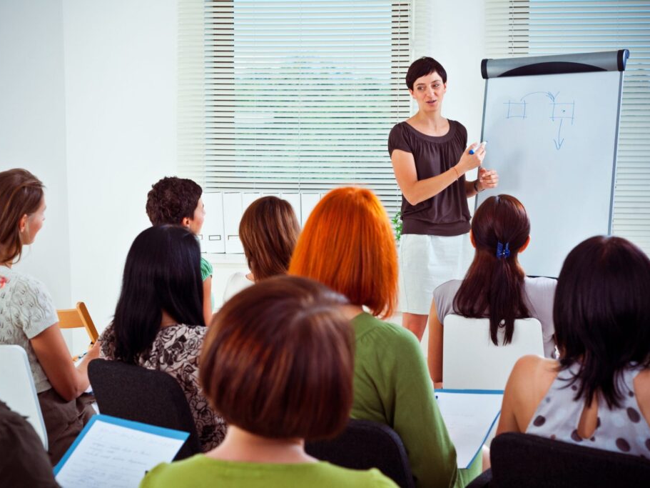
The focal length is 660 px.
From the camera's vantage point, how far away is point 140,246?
1.77 metres

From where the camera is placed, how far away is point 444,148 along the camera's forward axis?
3709mm

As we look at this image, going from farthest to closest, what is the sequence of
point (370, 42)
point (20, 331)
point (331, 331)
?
point (370, 42) > point (20, 331) > point (331, 331)

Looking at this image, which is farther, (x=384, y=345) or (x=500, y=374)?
(x=500, y=374)

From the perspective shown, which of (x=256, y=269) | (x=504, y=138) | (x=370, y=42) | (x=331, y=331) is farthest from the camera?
(x=370, y=42)

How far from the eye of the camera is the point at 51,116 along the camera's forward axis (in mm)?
4499

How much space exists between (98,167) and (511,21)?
2.98m

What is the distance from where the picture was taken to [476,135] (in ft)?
14.3

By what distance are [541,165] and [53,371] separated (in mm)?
2794

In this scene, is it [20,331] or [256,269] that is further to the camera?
[256,269]

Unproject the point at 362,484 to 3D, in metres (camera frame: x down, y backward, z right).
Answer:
(0.29, -0.79, 0.05)

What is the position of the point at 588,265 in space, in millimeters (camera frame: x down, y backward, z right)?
(43, -1346, 531)

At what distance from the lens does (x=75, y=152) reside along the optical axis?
4650mm

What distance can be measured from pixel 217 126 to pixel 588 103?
240 centimetres

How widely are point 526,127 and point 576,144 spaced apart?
11.0 inches

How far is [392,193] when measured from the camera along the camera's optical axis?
459 cm

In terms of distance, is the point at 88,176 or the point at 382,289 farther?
the point at 88,176

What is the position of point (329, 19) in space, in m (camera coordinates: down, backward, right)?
(-1.53, -4.54, 0.03)

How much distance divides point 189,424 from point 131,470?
27 cm

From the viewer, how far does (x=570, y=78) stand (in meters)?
3.72

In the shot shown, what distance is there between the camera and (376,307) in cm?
156

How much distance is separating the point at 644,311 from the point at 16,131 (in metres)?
3.86

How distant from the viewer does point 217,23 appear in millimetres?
4608
